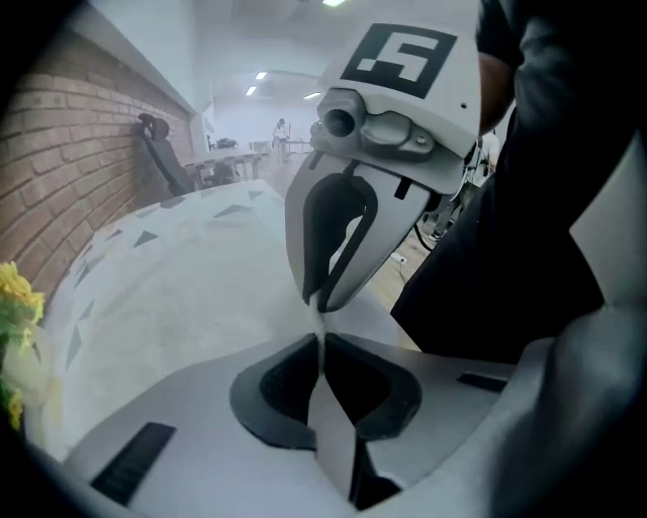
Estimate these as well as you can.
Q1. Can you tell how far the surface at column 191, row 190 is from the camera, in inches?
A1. 31.1 in

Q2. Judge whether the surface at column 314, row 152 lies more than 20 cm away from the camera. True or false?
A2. false

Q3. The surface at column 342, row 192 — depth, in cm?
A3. 12.0 cm

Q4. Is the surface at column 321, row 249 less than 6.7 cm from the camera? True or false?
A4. false

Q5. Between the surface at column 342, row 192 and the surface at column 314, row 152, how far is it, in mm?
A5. 44 mm

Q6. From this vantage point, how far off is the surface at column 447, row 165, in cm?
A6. 7.8 cm

